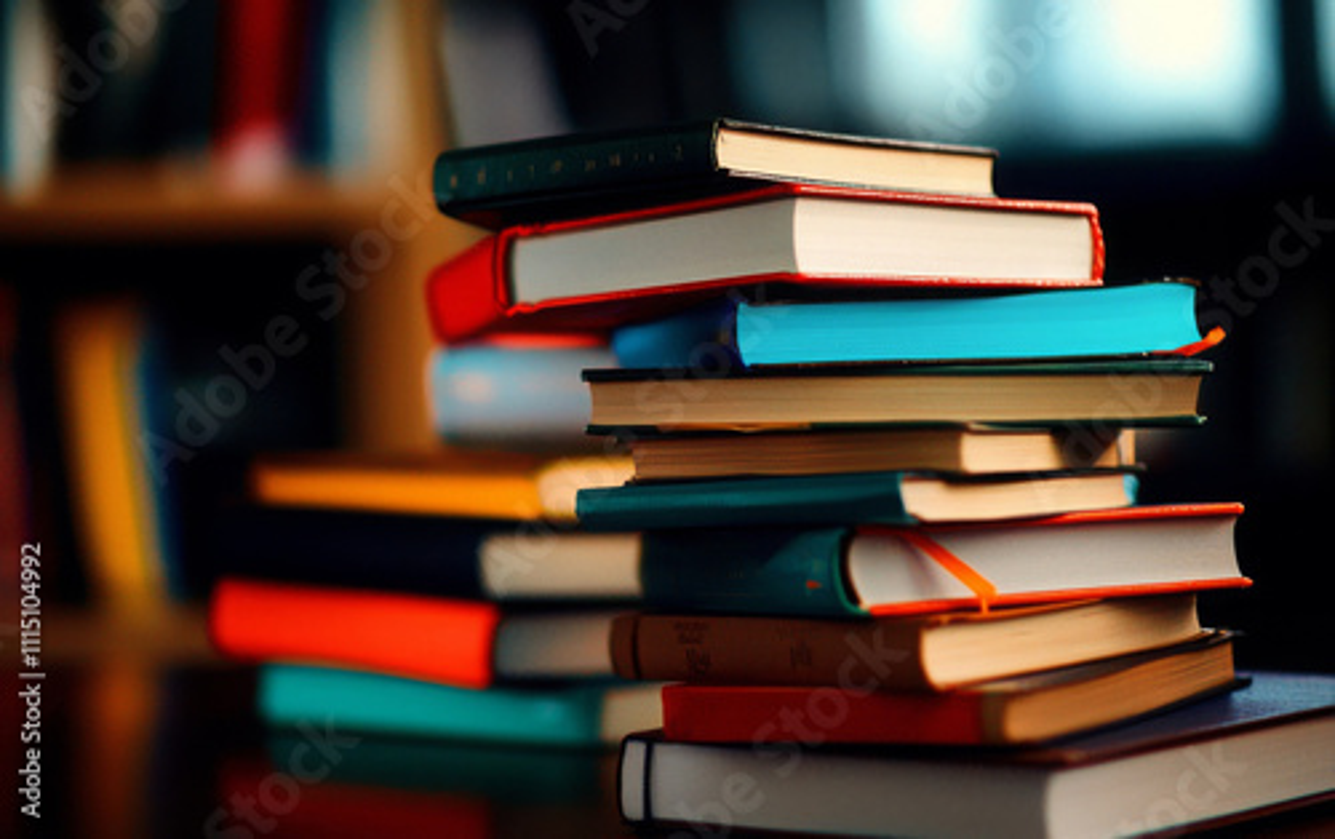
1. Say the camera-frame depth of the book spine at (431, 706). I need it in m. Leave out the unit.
1.092
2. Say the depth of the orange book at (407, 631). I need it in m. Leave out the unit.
1.081
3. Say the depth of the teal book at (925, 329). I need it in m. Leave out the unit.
0.889
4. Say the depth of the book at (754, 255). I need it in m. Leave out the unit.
0.876
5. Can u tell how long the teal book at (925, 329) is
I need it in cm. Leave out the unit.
19.5
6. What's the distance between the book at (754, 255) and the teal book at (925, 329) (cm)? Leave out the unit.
6.4
